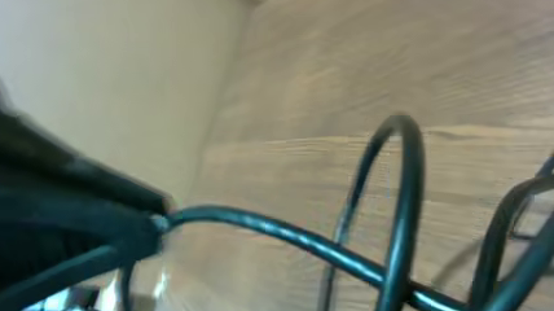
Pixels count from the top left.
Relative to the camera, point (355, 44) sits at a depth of 63.4 centimeters.
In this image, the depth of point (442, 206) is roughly 40.0 centimeters.
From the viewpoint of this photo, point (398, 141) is 48.4 centimeters away.
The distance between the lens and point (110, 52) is 95.3 centimeters.
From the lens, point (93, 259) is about 13.3 centimeters away.
